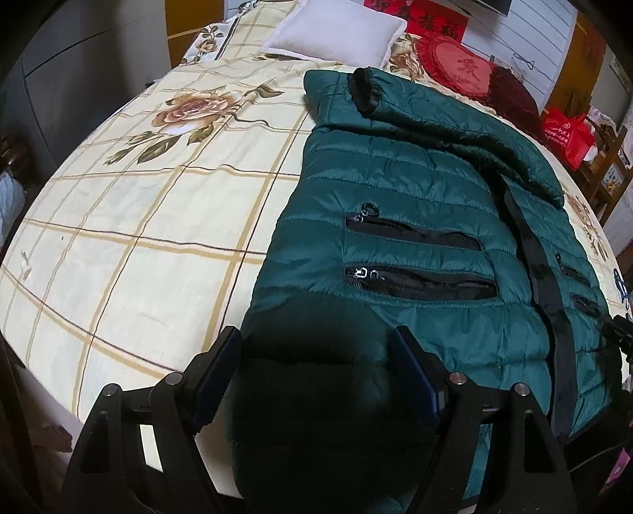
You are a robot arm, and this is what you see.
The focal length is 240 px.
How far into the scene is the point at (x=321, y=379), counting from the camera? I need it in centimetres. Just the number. 10.2
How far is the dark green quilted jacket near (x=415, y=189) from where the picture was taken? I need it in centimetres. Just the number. 18.9
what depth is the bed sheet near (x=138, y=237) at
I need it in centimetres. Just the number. 17.3
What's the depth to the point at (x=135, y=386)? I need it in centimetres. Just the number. 11.4
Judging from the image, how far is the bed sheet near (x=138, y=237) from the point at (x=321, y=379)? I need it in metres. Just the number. 0.191
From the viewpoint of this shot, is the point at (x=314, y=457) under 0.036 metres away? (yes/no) no
